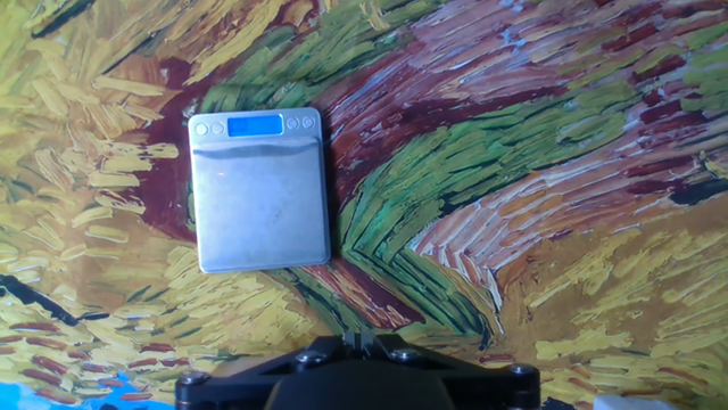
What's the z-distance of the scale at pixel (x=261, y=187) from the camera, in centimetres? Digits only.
39.4
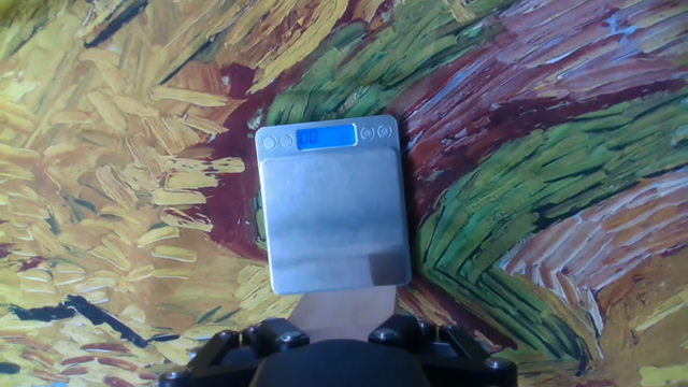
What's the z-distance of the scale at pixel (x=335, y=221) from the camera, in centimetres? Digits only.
34.1
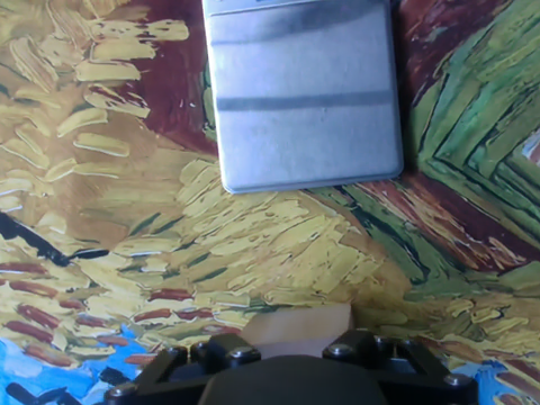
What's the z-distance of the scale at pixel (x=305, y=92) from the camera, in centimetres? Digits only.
27.3
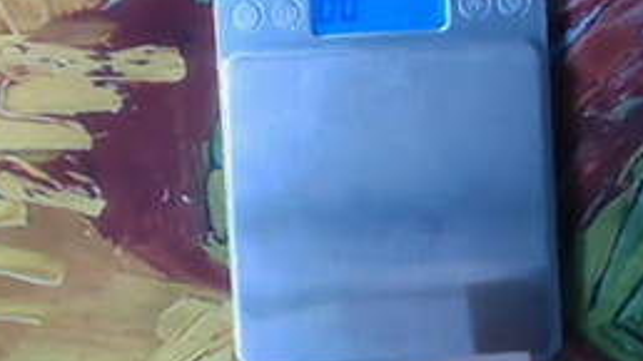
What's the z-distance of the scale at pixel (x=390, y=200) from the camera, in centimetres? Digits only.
34.2
